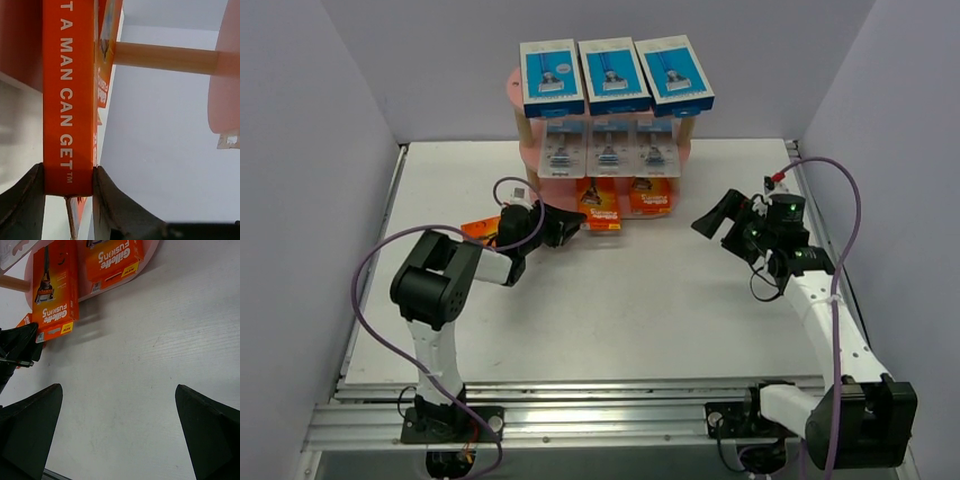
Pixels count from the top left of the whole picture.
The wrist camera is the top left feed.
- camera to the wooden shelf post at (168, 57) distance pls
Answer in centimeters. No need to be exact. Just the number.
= 36
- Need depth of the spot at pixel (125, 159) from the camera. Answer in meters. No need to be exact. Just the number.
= 0.78
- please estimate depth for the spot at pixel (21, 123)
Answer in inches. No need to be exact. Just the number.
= 10
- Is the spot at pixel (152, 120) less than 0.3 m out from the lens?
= No.
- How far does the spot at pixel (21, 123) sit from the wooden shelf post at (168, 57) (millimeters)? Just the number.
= 199
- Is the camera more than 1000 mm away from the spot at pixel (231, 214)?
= No.
